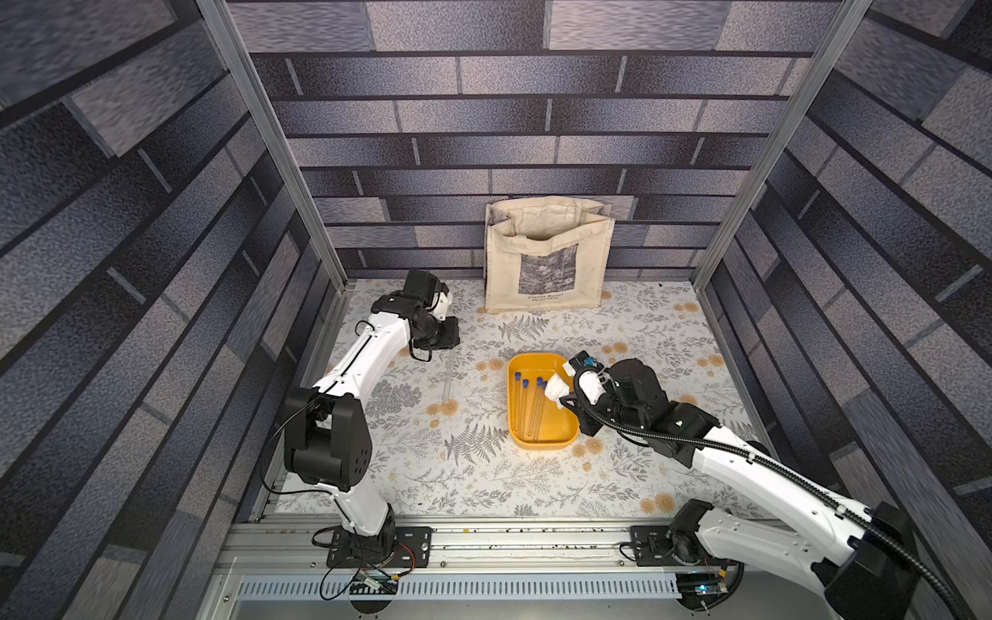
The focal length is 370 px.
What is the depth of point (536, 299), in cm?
112.3
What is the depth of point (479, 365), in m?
1.033
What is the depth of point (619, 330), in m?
1.108
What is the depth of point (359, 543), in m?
0.629
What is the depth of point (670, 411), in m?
0.594
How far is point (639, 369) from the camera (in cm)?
59.9
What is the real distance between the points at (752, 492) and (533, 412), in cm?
50.8
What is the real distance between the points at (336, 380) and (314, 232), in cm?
75.5
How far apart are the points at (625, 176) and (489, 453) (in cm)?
79.6
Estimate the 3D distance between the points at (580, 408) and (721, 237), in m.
0.784
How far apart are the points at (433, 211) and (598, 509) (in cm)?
86.8
